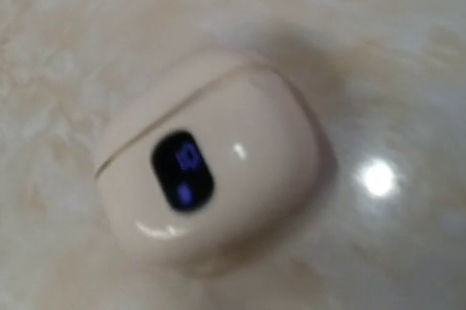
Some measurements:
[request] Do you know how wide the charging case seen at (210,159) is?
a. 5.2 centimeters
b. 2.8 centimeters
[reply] a.
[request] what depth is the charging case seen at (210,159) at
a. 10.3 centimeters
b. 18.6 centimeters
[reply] a.
